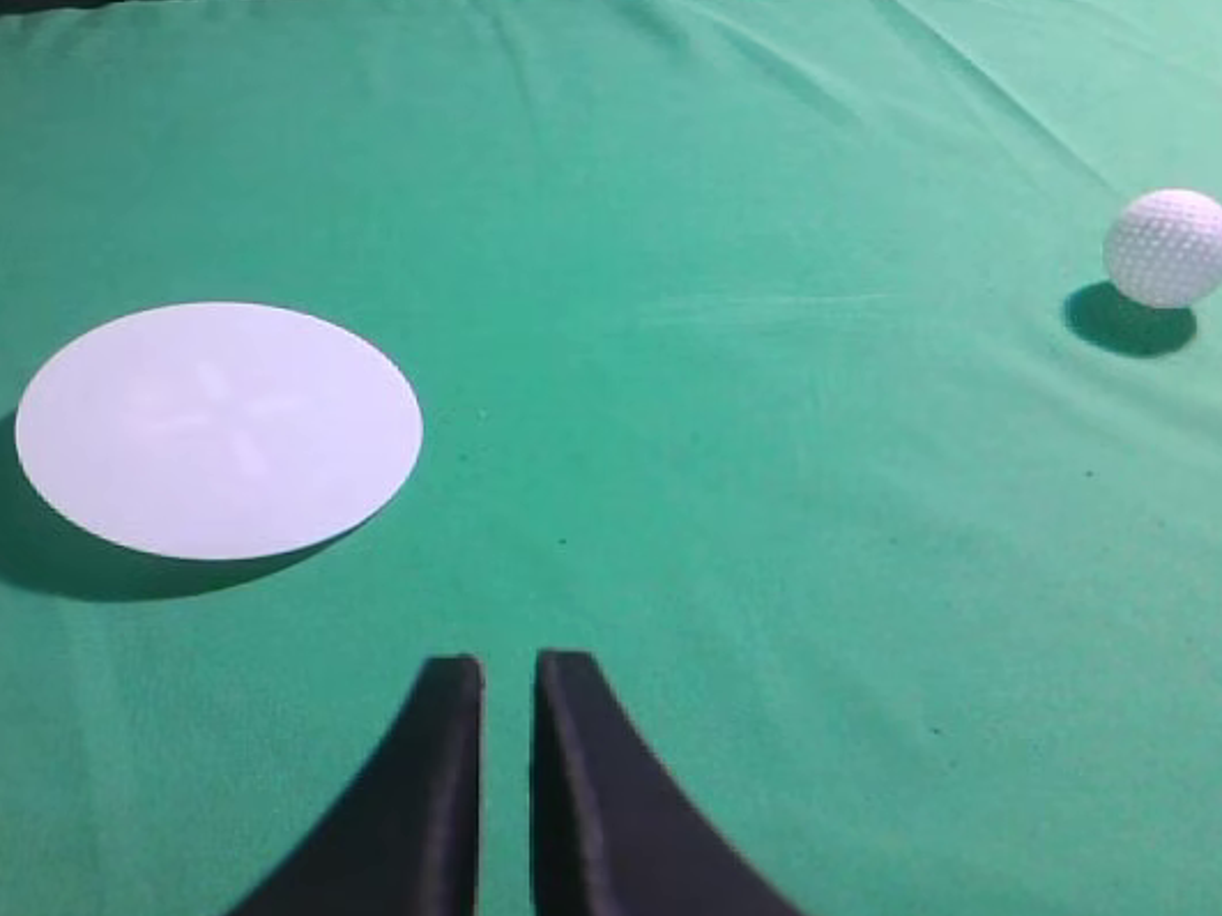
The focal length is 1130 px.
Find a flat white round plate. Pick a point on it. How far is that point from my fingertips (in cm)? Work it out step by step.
Where the fingertips would meet: at (514, 741), depth: about 12.0 cm
Flat white round plate: at (217, 429), depth: about 34.0 cm
Ahead = object depth - fingertip depth = 34.0 - 12.0 = 22.0 cm
Right of the fingertips: about -8.5 cm
Down from the fingertips: about -3.6 cm
Straight-line distance = sqrt(ahead^2 + right^2 + down^2) = sqrt(22.0^2 + (-8.5)^2 + (-3.6)^2) = 23.9 cm
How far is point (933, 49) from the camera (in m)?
0.584
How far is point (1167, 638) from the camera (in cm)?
28.7
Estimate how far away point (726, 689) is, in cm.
27.5
